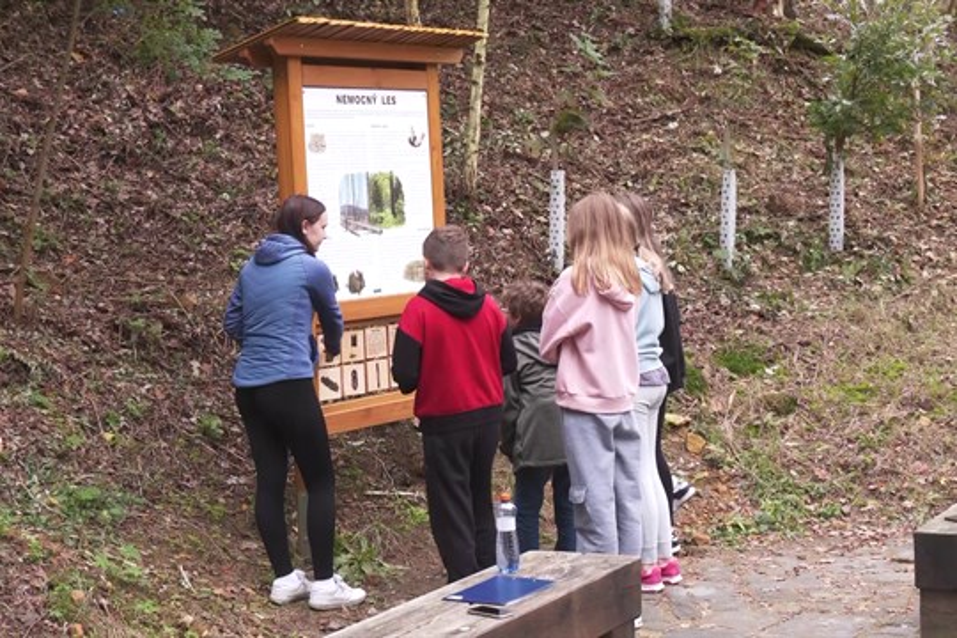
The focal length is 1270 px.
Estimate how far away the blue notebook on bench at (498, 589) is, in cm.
432.8
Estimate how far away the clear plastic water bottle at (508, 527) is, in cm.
466.0
